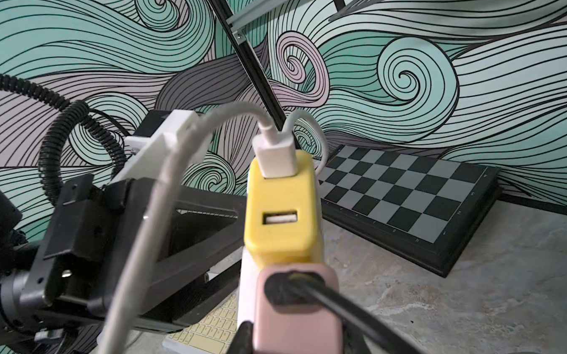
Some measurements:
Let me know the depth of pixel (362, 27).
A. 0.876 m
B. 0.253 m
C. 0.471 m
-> C
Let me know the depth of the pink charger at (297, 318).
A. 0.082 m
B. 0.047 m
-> A
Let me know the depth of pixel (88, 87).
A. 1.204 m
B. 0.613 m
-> B
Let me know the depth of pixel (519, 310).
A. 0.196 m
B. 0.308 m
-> B
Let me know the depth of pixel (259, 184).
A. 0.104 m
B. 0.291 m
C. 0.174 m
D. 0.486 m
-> A
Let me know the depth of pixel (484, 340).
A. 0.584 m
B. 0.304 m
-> B
